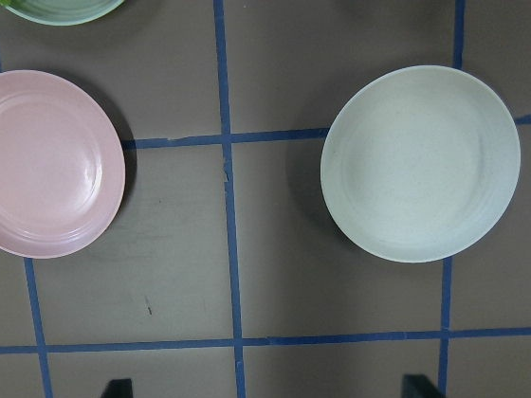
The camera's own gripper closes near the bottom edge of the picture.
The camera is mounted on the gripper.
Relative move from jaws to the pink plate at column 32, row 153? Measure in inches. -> left by 9.1 inches, up by 4.1 inches, forward by 13.2 inches
